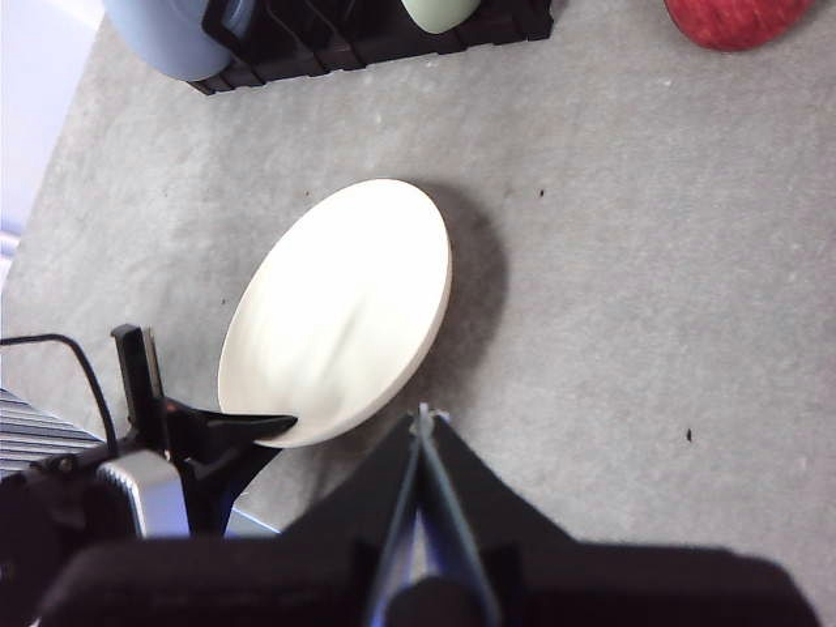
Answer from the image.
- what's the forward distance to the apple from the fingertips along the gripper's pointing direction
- 0.205 m.
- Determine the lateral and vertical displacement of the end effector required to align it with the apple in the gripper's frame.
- That's 0.144 m right and 0.099 m up.
